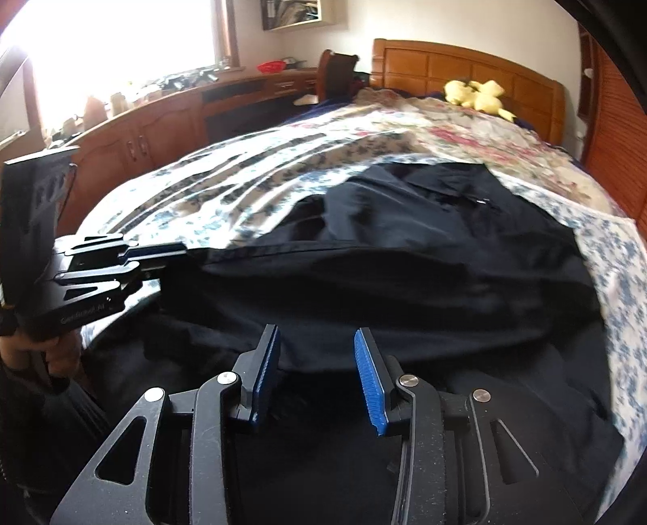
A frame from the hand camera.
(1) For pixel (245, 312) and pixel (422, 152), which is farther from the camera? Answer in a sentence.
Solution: Between pixel (245, 312) and pixel (422, 152), the one lying at greater depth is pixel (422, 152).
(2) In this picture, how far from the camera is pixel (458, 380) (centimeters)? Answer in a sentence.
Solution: The distance between the lens and pixel (458, 380) is 14.0cm.
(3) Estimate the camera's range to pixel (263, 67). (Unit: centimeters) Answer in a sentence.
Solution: Pixel (263, 67) appears at a camera distance of 138.1cm.
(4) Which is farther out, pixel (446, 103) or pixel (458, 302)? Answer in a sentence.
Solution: Of pixel (446, 103) and pixel (458, 302), the one farther from the camera is pixel (446, 103).
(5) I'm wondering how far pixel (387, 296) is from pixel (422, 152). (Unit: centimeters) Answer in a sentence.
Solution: As the crow flies, pixel (422, 152) to pixel (387, 296) is 53.7cm.
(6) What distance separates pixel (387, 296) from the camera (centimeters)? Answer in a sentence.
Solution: The picture puts pixel (387, 296) at a depth of 17.2cm.
